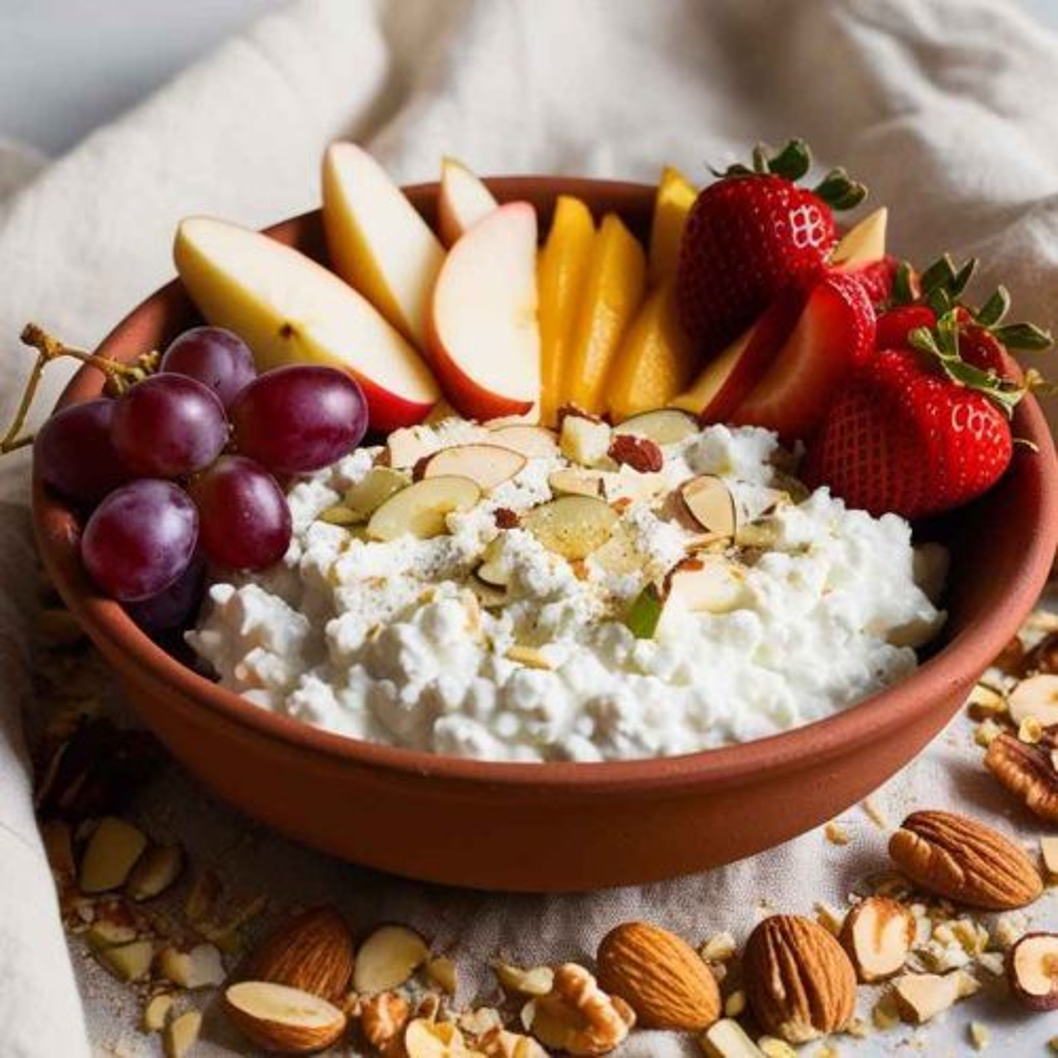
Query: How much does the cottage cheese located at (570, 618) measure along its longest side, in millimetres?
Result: 116 millimetres
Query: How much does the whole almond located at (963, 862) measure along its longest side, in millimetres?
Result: 26 millimetres
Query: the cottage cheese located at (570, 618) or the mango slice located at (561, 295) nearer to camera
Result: the cottage cheese
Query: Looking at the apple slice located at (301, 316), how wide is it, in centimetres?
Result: 2.1 centimetres
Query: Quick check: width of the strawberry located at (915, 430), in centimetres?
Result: 3.7 centimetres
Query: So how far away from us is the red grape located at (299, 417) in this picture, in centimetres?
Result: 43.8 centimetres
